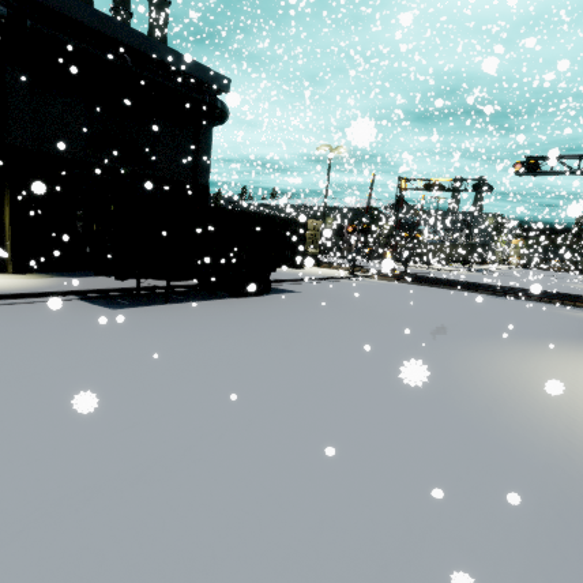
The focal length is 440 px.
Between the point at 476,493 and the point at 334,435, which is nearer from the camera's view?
the point at 476,493

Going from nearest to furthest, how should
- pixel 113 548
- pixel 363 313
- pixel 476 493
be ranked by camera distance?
pixel 113 548 < pixel 476 493 < pixel 363 313

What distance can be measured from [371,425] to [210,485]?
116 inches

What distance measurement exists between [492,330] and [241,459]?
14.0 metres

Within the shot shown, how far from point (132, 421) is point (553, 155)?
7352 mm

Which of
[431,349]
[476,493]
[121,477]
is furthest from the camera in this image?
[431,349]

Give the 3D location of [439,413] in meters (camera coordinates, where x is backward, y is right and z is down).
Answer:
(-7.42, 2.53, 2.12)

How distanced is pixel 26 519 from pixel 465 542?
162 inches

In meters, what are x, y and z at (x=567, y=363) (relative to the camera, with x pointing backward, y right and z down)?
(-12.29, 7.66, 2.05)

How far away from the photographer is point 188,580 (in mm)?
3209

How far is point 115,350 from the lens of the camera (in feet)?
30.0

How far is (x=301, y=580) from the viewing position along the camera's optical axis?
3.35 metres

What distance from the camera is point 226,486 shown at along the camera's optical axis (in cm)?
455

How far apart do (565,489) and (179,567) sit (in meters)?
4.72

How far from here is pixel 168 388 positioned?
286 inches

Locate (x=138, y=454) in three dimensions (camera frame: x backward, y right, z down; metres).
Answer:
(-5.01, -1.84, 1.97)

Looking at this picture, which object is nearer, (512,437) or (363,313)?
(512,437)

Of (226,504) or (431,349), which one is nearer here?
(226,504)

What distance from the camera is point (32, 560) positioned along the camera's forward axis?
3243 millimetres

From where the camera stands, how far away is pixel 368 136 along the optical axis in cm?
289

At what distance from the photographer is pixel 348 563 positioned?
3597 mm

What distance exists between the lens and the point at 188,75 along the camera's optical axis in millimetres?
22865

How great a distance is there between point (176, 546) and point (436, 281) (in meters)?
34.9
